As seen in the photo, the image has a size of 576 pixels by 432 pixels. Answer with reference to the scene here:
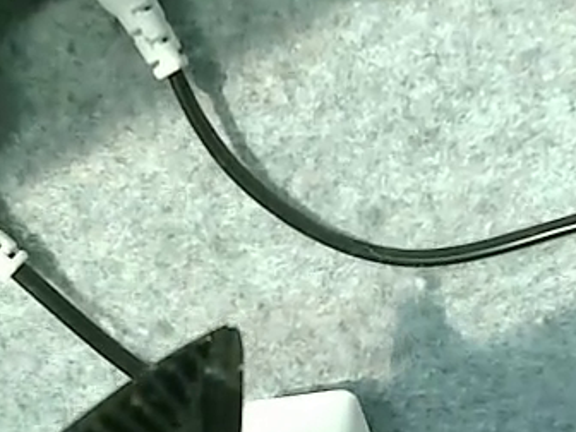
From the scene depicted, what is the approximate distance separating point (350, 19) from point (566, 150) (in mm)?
57

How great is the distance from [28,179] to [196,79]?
4.9 cm

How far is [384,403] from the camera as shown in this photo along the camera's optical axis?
197 mm

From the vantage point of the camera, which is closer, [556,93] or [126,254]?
[556,93]

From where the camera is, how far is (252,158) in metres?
0.183

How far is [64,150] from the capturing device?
18.7 centimetres

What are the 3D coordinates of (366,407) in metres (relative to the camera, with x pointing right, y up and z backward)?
(0.020, -0.049, -0.198)

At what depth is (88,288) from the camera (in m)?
0.196

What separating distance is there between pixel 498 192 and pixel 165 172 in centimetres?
7.9

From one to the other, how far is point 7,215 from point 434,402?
0.382 feet

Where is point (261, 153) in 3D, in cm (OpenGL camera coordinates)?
(-0.6, 1.5, -18.2)

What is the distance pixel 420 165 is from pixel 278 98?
0.036 metres

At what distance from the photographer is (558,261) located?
18.2 cm

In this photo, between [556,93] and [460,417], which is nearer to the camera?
[556,93]

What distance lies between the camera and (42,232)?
0.193 m

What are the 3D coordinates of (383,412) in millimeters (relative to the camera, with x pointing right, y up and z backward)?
(24, -50, -198)

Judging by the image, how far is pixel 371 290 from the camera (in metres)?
0.189

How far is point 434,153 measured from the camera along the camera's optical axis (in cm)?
17.8

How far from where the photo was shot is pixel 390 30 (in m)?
0.171

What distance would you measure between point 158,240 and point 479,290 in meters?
0.079
